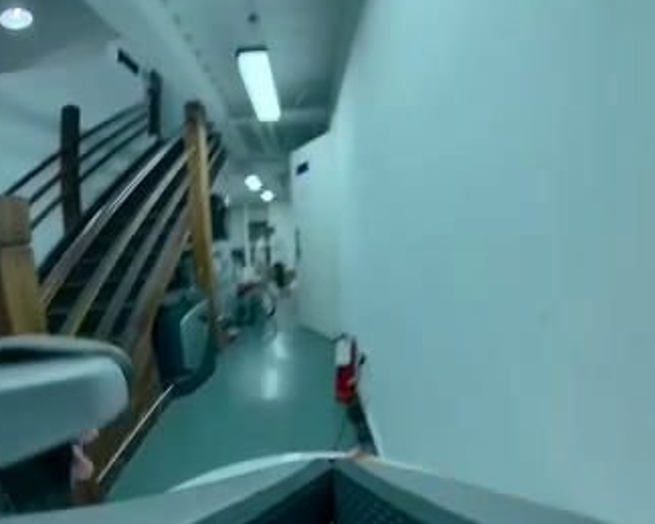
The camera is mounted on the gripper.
What's the depth to the wooden staircase at (85, 288)?
1142 mm.
How far does the spot at (397, 304) lie from the point of view of this shot?
1052 mm.
In this picture, how far from the camera is the spot at (87, 110)?
2692 mm.
Between the wooden staircase at (85, 288) and the spot at (150, 189), what's the distance?
961 mm.
The spot at (550, 168) is how far from the camera?
330 mm.
